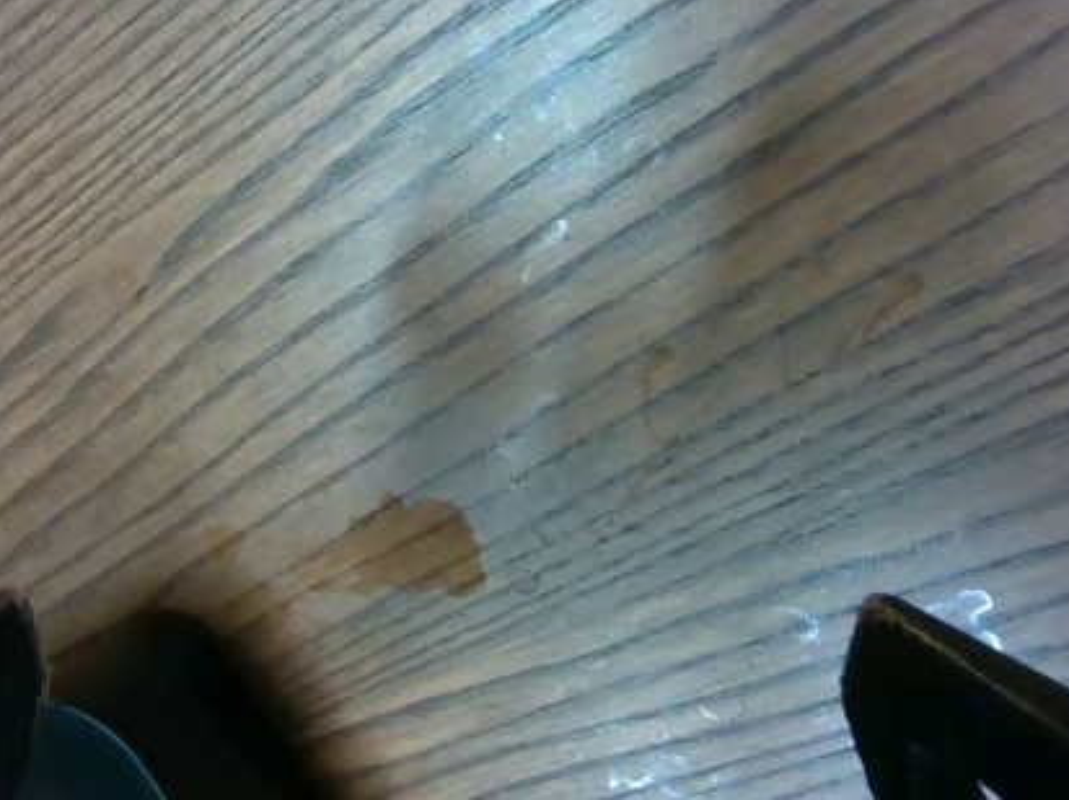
### Give me the range from the camera to the small wet stain. (Unit: mm)
188

### Actual length of the small wet stain, please. (Unit: mm)
37

